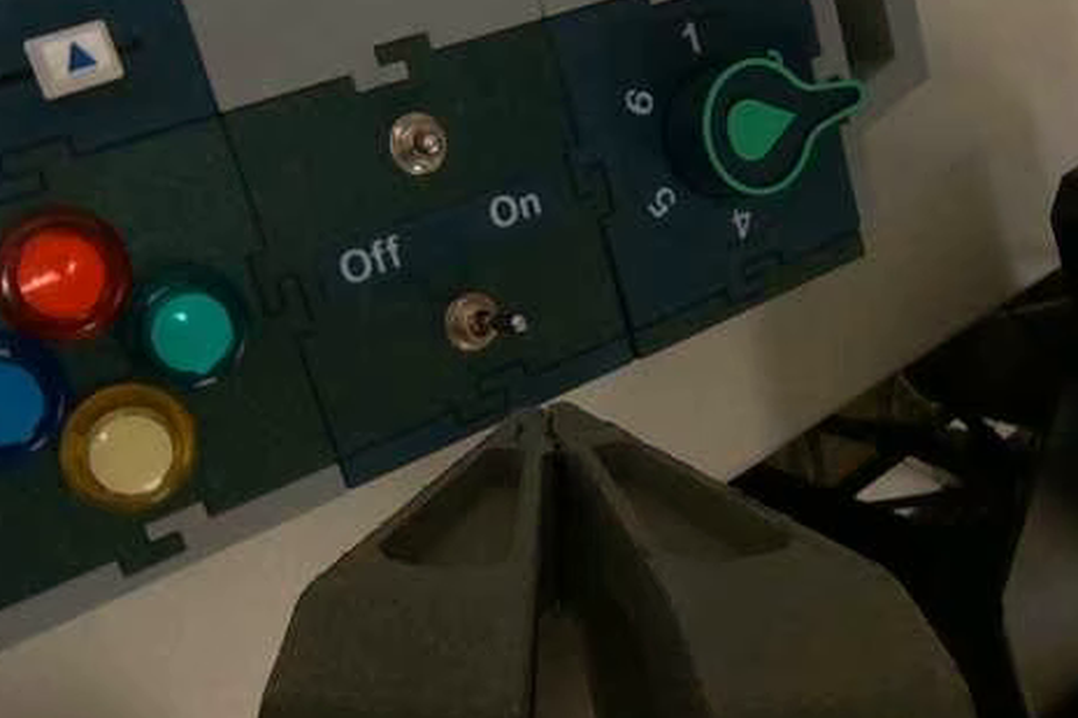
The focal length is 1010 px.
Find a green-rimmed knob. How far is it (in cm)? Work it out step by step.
Location: (756, 119)
Edge pixels: (694, 187), (795, 72)
Size in the image = sqrt((795 - 694)^2 + (187 - 72)^2) = 153 px
Actual size: about 4.7 cm
Depth = focal length * actual size / size in the image = 1010 * 4.7 / 153 = 31.0 cm
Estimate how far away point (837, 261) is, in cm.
34.9
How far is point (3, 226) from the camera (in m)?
0.241
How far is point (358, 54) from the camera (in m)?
0.275
